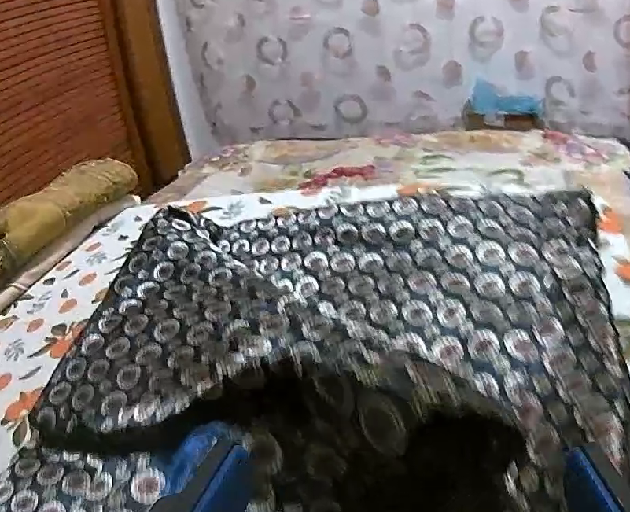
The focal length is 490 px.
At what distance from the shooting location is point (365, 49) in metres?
1.929

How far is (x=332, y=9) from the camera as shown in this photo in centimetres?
187.6

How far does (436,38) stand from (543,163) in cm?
96.6

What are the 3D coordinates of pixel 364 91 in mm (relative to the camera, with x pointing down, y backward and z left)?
(-703, -2023, -188)

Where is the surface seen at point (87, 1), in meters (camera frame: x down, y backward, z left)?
(-0.678, -1.082, 0.627)

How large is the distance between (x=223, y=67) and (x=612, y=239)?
213.3 cm

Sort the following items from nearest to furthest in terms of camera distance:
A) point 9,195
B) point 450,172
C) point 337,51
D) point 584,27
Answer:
point 9,195 → point 450,172 → point 584,27 → point 337,51

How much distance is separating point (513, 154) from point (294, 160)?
61.9 centimetres

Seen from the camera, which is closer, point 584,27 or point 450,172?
point 450,172

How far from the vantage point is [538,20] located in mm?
1653

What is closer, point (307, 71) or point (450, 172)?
point (450, 172)

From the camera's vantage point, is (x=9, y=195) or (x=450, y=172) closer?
(x=9, y=195)

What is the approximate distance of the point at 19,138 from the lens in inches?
37.05

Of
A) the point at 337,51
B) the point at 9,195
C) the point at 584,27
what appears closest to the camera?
the point at 9,195

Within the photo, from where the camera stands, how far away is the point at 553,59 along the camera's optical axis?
1706mm

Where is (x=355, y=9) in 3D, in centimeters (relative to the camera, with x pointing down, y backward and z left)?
(-101.6, -185.2, -12.4)

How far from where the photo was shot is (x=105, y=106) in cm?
121.2

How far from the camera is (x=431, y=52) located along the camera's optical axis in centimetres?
185.9

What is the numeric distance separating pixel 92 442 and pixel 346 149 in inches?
52.91

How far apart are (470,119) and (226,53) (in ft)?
3.673

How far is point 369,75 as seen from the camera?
1.981 metres

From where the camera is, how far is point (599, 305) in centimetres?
20.8

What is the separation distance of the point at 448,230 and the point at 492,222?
0.088 feet
